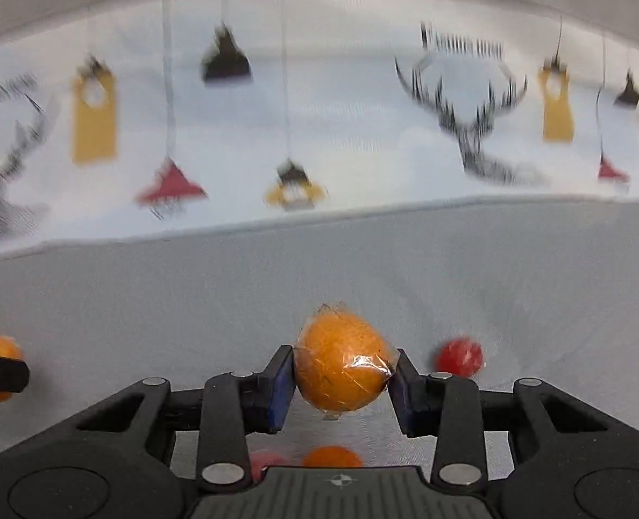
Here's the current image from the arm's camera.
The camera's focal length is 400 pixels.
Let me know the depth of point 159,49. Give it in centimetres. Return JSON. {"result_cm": 39.9}
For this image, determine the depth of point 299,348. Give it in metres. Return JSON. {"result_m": 0.130}
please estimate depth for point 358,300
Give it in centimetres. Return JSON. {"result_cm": 31.3}
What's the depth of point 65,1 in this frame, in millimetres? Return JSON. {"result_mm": 349}
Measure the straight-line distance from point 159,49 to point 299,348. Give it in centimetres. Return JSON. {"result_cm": 42.5}
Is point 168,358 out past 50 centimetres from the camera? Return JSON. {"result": false}
